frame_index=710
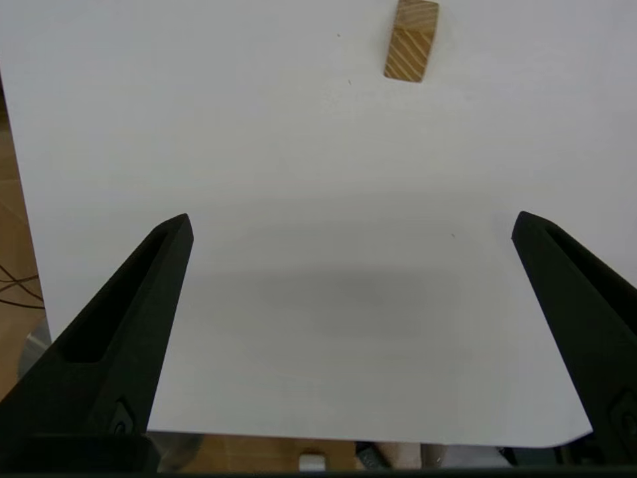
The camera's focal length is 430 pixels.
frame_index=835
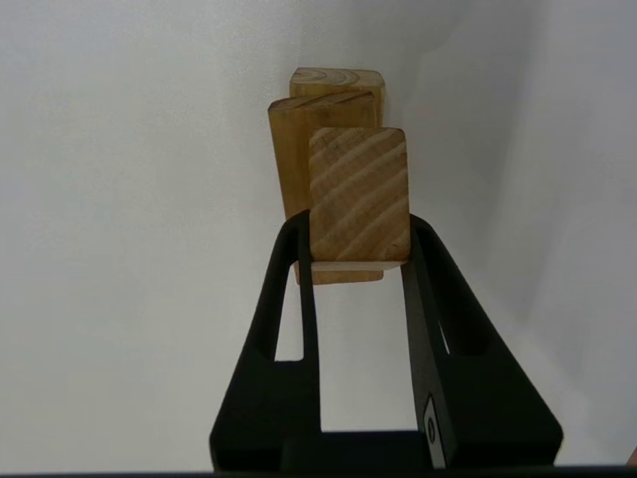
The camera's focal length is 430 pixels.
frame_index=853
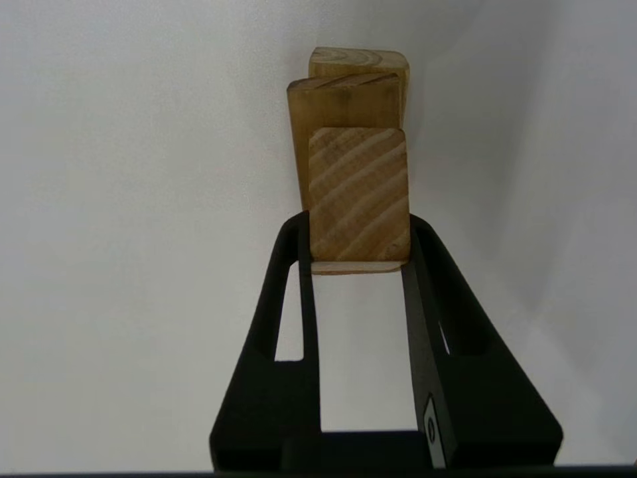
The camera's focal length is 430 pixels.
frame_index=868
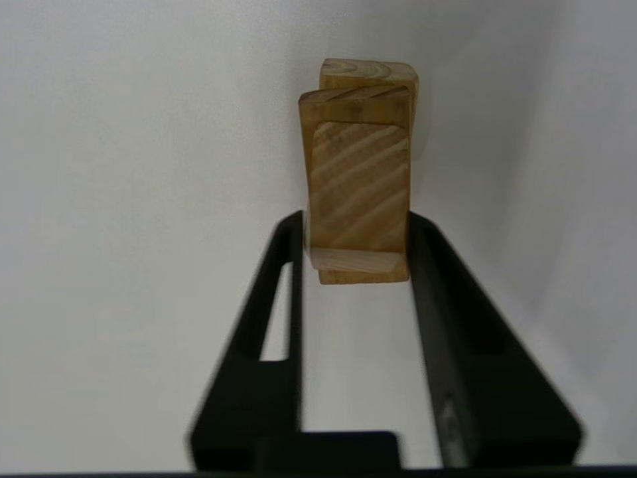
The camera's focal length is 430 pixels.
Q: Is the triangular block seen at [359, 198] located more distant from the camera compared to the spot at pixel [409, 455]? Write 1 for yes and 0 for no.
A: 0
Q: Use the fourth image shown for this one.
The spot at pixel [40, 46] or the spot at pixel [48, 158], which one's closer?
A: the spot at pixel [40, 46]
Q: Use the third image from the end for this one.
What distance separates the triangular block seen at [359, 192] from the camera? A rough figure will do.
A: 104 mm
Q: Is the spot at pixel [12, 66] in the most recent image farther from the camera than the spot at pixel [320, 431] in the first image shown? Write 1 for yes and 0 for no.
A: 0
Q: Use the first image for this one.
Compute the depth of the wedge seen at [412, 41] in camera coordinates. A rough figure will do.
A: 252 mm
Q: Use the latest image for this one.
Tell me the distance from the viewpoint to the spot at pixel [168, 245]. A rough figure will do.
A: 194 mm
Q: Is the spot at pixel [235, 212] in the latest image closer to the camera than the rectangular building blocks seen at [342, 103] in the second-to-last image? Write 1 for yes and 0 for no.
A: 0
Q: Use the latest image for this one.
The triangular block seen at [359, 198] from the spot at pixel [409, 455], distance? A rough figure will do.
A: 216 mm
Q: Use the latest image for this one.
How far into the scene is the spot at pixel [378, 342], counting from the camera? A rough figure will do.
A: 214 mm
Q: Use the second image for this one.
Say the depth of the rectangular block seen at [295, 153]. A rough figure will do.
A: 111 mm
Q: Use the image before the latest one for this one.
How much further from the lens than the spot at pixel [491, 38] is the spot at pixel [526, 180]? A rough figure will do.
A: 25 mm
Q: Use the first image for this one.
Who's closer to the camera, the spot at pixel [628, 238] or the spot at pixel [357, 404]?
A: the spot at pixel [628, 238]
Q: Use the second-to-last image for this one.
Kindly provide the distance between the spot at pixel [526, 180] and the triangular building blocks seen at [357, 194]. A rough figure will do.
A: 92 mm
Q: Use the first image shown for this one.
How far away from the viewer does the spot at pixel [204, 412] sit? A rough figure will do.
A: 350 mm
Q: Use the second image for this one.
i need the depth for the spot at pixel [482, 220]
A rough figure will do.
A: 178 mm
